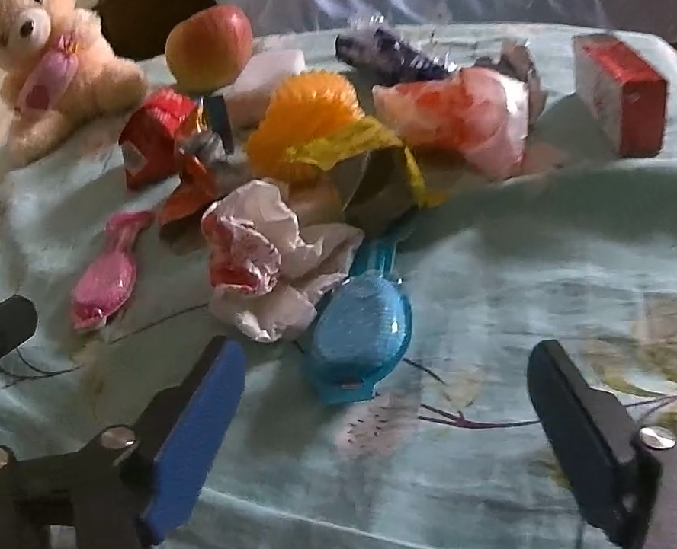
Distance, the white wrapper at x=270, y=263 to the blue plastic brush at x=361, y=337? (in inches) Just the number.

1.9

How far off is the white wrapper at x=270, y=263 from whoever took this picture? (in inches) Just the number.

7.3

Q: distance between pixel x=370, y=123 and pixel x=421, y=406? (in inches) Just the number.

5.2

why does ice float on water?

ice is less dense than liquid water because water expands when it freezes.

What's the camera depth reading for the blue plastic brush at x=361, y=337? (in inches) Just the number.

6.7

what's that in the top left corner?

a teddy bear

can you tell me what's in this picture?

a gripper is reaching over a pale blue-green floral cloth scattered with crumpled wrappers, small plastic items, a piece of fruit and a soft toy.

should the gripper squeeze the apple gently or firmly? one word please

gently

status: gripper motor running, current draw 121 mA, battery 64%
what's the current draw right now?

121 mA

